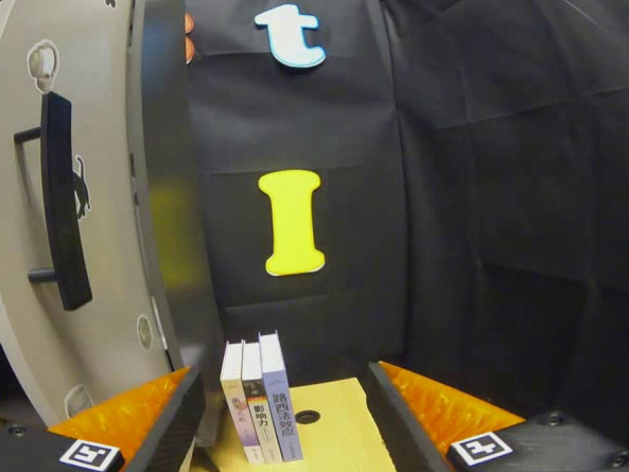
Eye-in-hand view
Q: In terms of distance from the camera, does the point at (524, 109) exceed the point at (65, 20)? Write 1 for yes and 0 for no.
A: 1
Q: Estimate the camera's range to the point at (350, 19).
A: Looks like 35.4 in.
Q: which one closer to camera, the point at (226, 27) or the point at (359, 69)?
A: Closer: the point at (226, 27)
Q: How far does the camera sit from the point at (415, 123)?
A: Depth: 35.6 in.
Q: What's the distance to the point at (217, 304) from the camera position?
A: I'd say 33.3 in.
